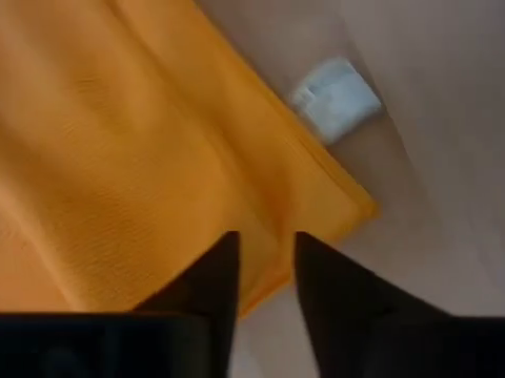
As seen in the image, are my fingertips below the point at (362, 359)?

No.

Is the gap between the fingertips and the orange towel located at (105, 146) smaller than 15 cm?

Yes.

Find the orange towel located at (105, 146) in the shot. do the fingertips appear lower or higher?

Lower.

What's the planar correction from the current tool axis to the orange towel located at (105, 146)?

Left by 6.3 cm, up by 2.7 cm.

